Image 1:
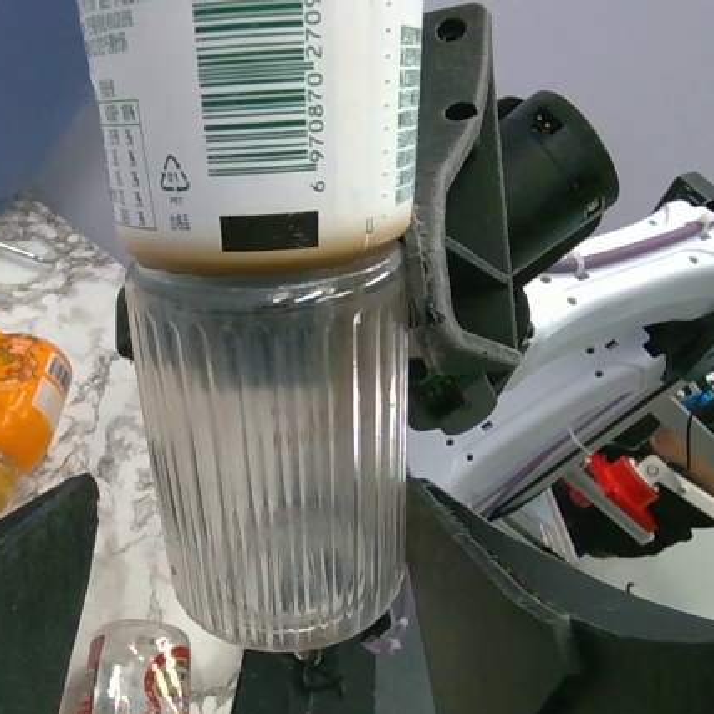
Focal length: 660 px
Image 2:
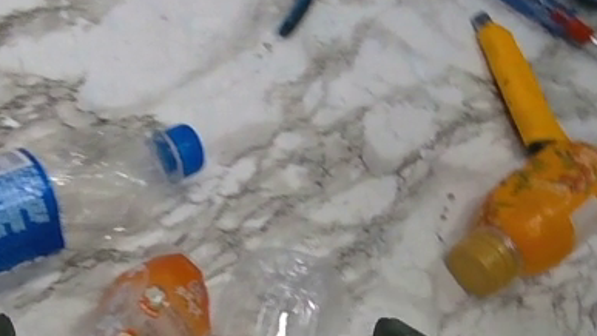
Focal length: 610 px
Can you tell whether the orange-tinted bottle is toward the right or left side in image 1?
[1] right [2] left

2

